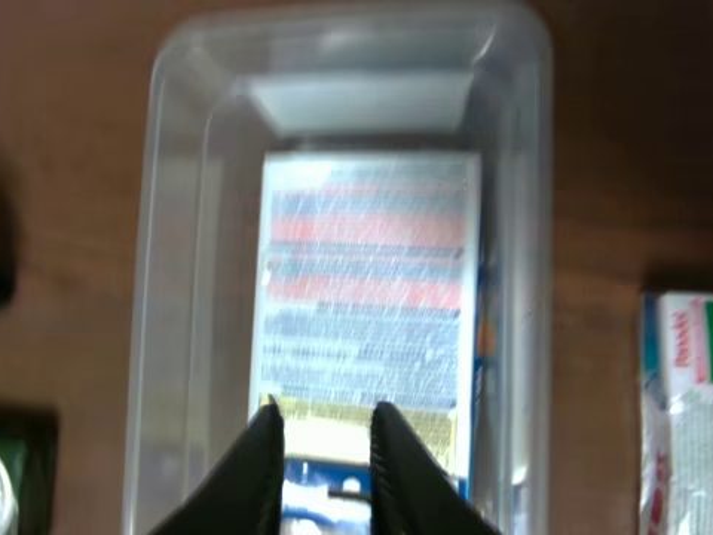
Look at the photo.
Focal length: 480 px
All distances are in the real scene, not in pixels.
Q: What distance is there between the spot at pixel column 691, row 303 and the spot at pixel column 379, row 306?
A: 5.1 inches
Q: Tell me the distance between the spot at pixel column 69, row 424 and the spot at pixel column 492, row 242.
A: 10.1 inches
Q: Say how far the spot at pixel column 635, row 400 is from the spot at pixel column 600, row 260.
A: 2.6 inches
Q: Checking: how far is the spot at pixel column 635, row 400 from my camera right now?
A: 9.1 inches
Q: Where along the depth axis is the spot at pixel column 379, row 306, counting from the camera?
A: 8.3 inches
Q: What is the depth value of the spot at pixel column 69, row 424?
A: 10.6 inches
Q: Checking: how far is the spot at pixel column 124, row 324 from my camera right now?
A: 10.6 inches
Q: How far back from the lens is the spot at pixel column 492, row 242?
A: 9.5 inches
